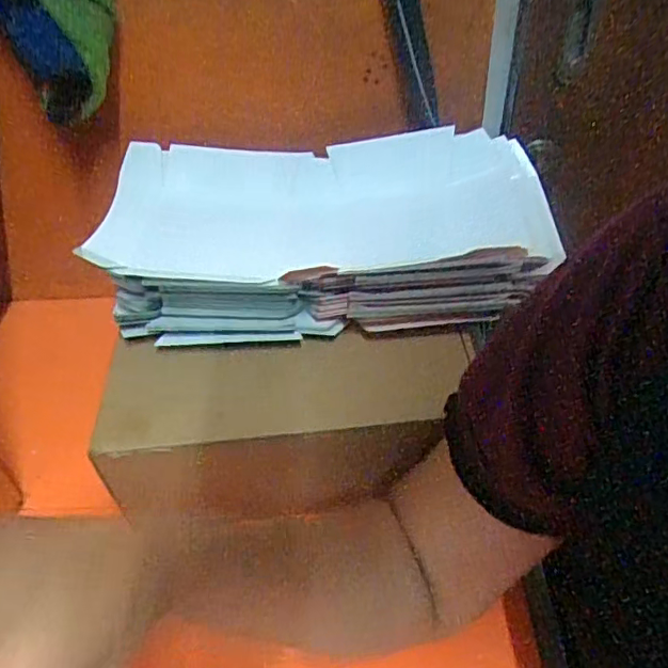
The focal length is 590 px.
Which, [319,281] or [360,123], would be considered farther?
[360,123]

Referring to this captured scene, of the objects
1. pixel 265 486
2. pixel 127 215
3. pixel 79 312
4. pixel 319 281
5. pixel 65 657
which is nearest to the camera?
pixel 65 657

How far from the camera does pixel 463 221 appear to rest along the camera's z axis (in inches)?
20.13

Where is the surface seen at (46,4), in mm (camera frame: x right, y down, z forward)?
(-196, -224, 405)

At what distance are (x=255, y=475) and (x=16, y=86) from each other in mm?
389

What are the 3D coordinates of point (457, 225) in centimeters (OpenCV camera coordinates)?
(10.7, -9.4, 51.4)

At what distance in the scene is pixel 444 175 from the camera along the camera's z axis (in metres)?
0.497

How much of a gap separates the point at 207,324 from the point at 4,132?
11.20 inches

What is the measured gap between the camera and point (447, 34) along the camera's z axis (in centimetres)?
47.9

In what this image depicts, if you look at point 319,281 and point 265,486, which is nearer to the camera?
point 265,486

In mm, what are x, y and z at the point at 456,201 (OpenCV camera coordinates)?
(104, -113, 506)

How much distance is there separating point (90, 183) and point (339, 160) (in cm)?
25.9

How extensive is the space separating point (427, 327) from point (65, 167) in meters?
0.384

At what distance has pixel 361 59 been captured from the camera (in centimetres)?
48.2

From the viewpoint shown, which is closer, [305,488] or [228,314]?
[305,488]

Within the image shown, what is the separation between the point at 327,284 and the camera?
417mm

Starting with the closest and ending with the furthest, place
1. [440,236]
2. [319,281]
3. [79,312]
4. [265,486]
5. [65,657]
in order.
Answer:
1. [65,657]
2. [265,486]
3. [319,281]
4. [440,236]
5. [79,312]

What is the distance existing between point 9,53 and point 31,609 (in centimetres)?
47.1

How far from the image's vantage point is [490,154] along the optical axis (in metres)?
0.490

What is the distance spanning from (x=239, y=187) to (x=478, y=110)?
23.7 cm

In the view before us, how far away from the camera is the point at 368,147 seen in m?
0.489

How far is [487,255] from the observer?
0.392 m

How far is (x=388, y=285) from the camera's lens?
408 mm
